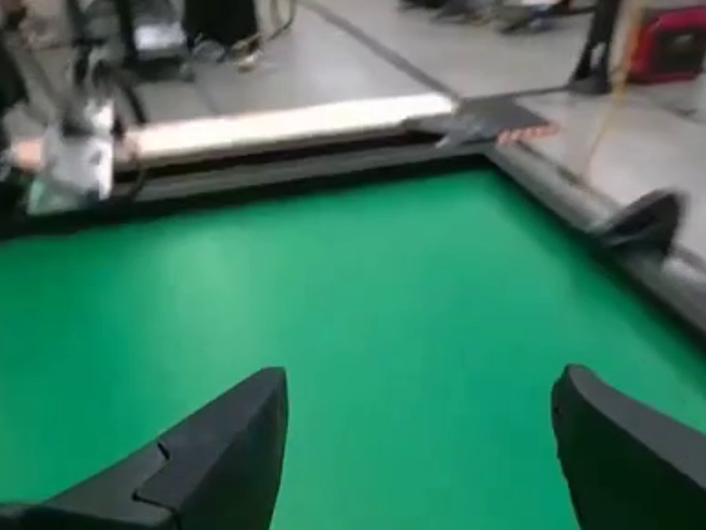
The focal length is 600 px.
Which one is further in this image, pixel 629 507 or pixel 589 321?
pixel 589 321

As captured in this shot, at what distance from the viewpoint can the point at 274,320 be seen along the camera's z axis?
33.0 centimetres

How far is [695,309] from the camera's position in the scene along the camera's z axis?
314 mm

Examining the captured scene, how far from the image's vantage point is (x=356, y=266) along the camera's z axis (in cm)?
37.0

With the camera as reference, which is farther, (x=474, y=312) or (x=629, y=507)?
(x=474, y=312)

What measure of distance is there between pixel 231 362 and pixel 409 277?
0.398ft

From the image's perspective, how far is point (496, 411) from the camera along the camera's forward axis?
0.919ft

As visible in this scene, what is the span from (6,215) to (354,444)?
0.887 feet

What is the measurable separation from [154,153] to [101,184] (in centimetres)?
5.6

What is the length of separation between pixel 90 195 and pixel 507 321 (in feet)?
0.911

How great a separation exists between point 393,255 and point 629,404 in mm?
296

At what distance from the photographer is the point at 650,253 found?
14.11 inches

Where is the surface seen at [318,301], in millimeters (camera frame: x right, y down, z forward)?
(-20, 21, 344)

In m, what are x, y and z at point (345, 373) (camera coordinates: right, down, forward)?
(-0.004, 0.055, 0.300)

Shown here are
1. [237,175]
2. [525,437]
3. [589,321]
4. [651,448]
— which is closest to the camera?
[651,448]

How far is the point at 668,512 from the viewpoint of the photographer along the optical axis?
69mm

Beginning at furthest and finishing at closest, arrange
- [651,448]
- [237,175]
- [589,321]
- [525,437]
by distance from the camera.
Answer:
[237,175] → [589,321] → [525,437] → [651,448]

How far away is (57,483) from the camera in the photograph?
0.799 ft

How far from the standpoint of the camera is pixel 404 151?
18.56 inches

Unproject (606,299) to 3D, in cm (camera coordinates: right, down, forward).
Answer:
(15.0, 2.1, 34.8)

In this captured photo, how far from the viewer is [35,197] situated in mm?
388

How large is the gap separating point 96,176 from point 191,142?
82mm

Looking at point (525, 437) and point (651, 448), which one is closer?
point (651, 448)
